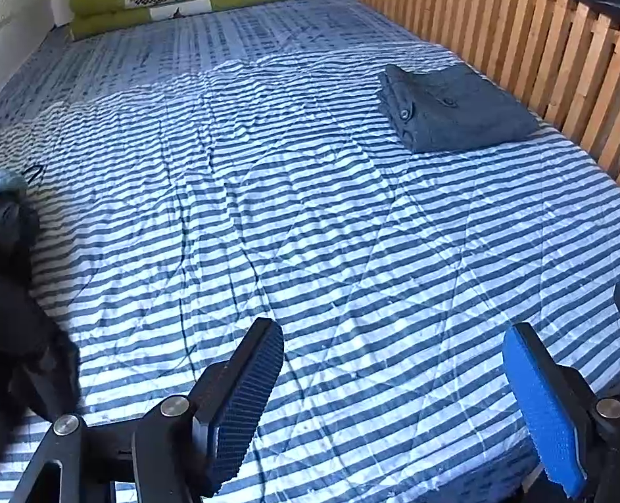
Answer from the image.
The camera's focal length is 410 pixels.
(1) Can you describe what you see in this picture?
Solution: My open gripper with blue pads is over a bed with a blue-and-white striped cover, where a folded dark grey garment lies near a wooden slatted rail and a dark pile of fabric sits at the left edge.
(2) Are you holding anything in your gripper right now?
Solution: No, my gripper's jaws are open with nothing between them.
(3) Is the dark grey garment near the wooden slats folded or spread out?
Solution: It is folded up neatly.
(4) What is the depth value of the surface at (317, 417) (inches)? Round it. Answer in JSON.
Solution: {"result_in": 18}
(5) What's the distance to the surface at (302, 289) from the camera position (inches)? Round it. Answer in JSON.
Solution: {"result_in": 23}
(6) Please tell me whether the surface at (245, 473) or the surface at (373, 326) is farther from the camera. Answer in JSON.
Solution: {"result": "surface at (373, 326)"}
